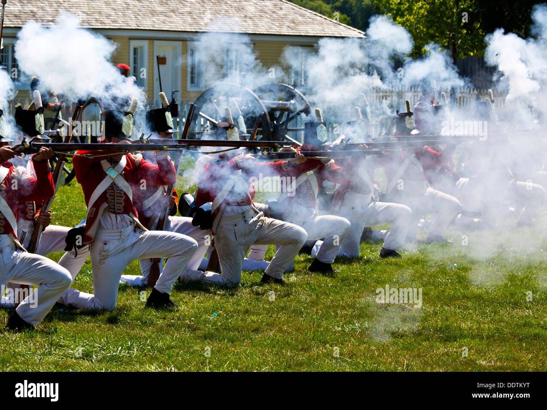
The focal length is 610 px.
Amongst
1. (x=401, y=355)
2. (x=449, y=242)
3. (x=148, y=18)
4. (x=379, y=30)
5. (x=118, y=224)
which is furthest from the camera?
(x=148, y=18)

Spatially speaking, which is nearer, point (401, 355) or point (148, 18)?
point (401, 355)

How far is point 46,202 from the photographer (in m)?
5.31

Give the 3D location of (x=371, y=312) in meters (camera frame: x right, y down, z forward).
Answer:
(0.88, 0.96, 5.48)

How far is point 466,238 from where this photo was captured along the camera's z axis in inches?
341

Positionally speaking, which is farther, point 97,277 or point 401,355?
point 97,277

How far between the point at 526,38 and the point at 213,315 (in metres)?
7.87

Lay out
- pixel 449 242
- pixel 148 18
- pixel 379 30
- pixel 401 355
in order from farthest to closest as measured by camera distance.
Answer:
pixel 148 18 > pixel 379 30 > pixel 449 242 > pixel 401 355

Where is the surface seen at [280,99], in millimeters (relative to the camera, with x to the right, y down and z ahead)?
(144, -2087, 12032)

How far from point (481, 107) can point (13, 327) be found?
6667mm

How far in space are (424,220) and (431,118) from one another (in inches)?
71.0

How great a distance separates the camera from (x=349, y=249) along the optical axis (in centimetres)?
783

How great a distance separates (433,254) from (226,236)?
3.00 m

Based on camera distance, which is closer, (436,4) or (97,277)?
(97,277)

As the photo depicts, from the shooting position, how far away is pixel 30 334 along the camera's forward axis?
4680 millimetres

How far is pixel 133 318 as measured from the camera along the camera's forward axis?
5.18 meters

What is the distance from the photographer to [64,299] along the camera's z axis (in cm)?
556

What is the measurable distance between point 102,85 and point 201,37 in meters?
12.4

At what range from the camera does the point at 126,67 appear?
10831mm

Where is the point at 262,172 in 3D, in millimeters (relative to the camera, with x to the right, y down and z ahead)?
(-123, -356, 6699)

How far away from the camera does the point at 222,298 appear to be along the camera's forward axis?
19.3 ft

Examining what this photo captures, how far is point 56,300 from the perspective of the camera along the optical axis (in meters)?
4.95

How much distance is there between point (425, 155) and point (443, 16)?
8598mm
